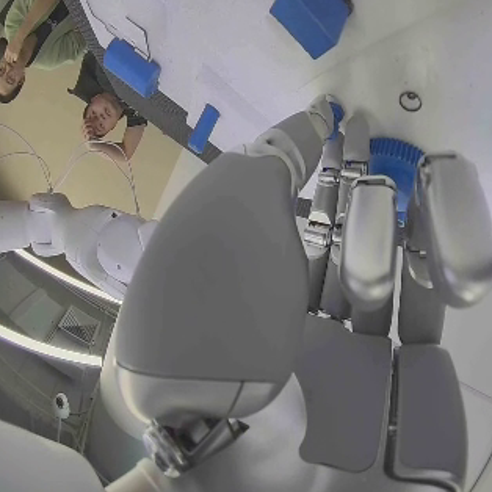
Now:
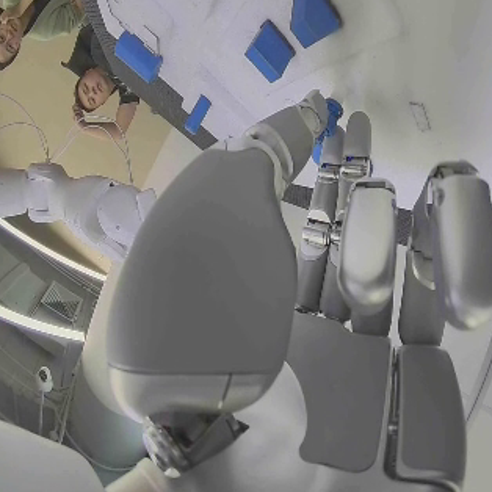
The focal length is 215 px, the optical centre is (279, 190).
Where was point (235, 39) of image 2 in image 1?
[251, 7]
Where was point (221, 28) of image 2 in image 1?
out of view
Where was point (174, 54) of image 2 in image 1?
[170, 54]
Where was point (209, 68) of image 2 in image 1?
[213, 65]
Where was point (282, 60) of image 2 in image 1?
[337, 15]
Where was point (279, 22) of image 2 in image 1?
out of view
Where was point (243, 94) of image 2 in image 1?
[260, 96]
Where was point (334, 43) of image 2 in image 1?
out of view
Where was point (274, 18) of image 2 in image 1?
out of view
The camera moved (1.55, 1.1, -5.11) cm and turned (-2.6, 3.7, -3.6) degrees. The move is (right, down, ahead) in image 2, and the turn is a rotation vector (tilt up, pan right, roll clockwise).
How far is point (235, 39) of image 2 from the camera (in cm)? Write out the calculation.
In image 1: (251, 7)
Lens distortion: too large to triangulate
Estimated depth ≈ 13.0 cm
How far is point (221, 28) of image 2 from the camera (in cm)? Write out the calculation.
In image 1: out of view, so can't triangulate
Estimated depth ≈ 13.5 cm
